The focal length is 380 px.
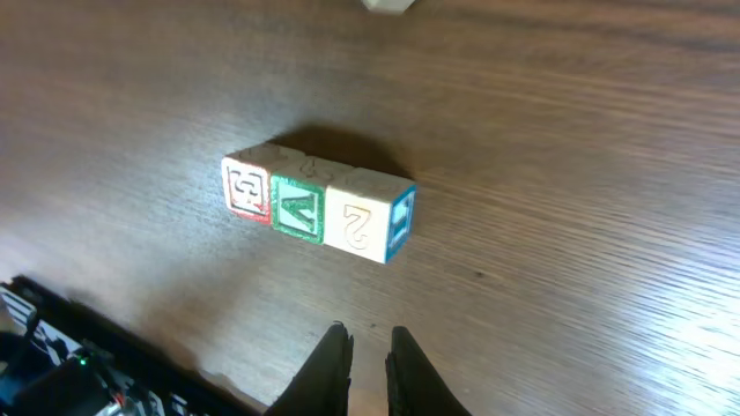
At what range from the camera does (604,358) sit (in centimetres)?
16.4

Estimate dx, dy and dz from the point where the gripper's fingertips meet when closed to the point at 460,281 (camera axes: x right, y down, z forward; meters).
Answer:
(0.046, 0.001, 0.088)

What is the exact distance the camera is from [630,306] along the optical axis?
0.15 metres

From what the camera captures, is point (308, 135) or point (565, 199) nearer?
point (565, 199)

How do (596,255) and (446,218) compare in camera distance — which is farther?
(446,218)

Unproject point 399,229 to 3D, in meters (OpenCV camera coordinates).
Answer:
(0.015, 0.010, 0.167)

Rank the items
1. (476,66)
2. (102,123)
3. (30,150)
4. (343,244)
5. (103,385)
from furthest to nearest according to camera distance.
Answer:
(103,385) → (30,150) → (102,123) → (343,244) → (476,66)

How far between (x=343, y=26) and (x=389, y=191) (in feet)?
0.24

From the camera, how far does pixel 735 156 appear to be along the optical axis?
0.12 meters

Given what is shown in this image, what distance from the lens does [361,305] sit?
0.22 meters

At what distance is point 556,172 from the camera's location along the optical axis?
0.477 feet

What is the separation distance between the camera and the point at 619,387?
0.543 ft

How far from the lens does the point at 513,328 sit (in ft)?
0.59

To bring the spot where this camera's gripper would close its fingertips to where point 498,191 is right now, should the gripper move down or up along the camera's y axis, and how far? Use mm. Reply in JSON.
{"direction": "up", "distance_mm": 42}

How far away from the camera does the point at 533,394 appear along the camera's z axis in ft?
0.61

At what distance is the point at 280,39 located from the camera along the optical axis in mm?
179

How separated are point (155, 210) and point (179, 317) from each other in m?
0.10

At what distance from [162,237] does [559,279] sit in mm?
272

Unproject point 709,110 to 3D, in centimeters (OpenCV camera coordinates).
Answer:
(10.9, -3.1, 11.8)

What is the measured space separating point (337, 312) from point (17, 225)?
0.41 meters

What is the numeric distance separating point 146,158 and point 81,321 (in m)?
0.27

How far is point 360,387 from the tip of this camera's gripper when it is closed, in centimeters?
17.3

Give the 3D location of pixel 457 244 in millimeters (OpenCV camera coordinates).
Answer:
(42, 18, 176)

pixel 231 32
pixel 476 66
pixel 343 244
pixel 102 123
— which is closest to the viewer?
pixel 476 66

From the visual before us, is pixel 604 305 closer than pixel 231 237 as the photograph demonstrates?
Yes

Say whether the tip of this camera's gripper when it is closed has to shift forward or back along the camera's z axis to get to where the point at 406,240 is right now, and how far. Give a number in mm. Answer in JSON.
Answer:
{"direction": "forward", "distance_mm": 94}

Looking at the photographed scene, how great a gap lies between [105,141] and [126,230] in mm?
76
